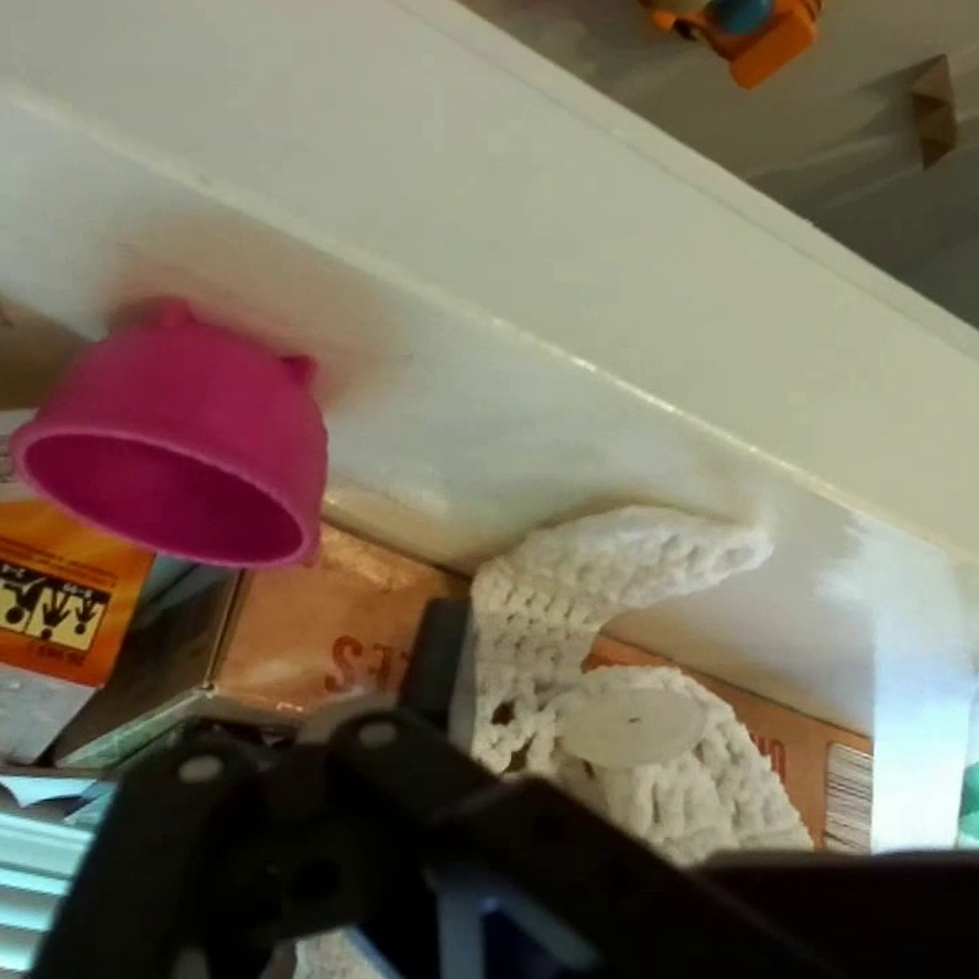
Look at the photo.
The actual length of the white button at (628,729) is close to three centimetres.
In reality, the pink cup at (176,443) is five centimetres wide.
